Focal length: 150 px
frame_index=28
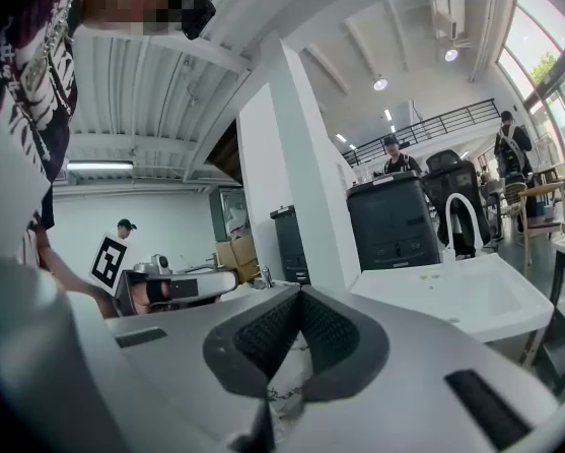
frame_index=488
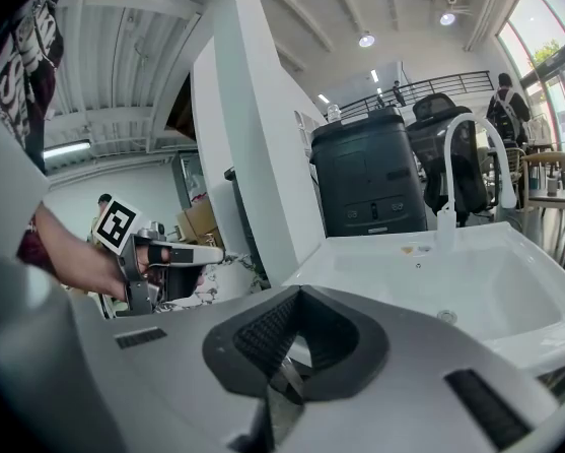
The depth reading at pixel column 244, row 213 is 127 cm.
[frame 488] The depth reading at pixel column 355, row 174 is 68 cm.
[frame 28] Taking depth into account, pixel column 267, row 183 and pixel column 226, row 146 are 141 cm apart.
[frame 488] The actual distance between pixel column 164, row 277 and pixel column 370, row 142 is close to 87 cm.
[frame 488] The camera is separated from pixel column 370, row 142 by 60 cm.
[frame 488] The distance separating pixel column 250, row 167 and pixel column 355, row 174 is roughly 51 cm.
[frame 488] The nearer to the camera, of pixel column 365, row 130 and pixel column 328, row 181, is pixel column 365, row 130.
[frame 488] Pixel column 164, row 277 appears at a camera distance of 19 cm.
